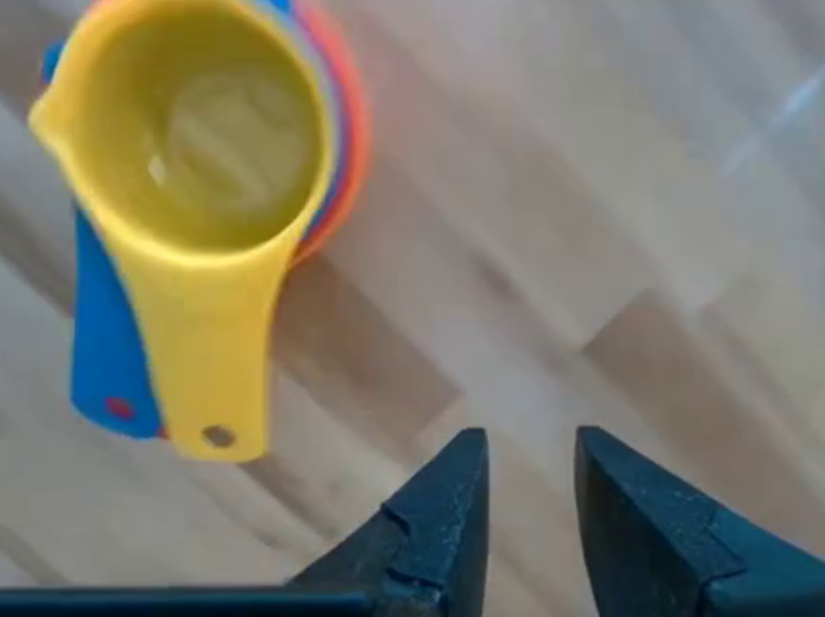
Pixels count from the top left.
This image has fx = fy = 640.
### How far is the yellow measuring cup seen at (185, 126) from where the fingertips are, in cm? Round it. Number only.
16

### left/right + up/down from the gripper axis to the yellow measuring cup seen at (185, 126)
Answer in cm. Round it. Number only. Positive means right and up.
(-10, 5)

